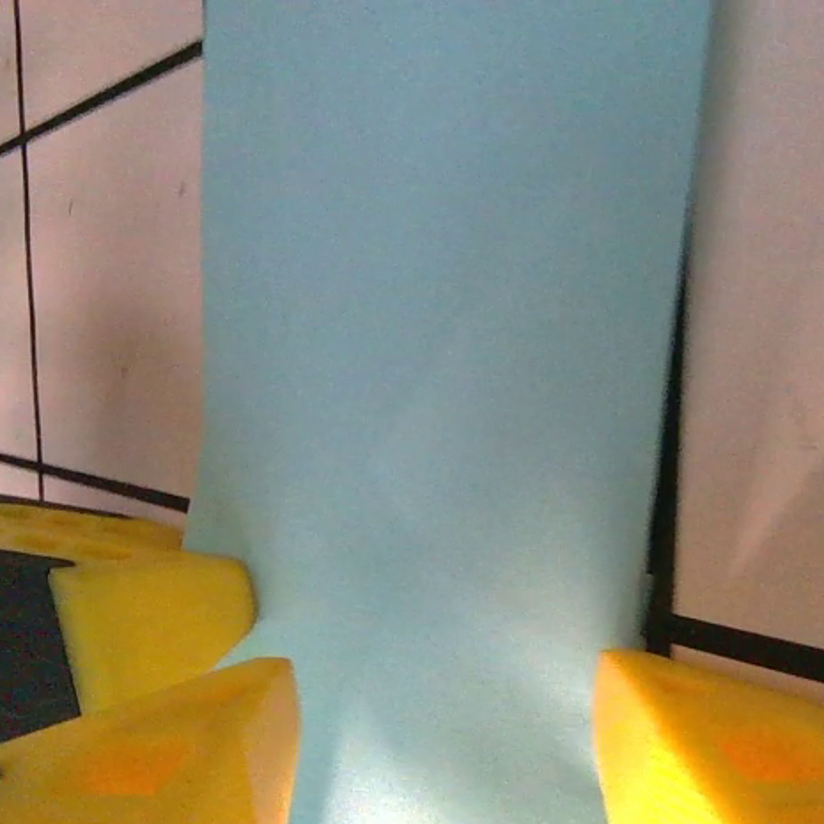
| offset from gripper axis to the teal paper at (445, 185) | Right 0.0 inches, then up 2.3 inches |
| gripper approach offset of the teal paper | 1.8 inches |
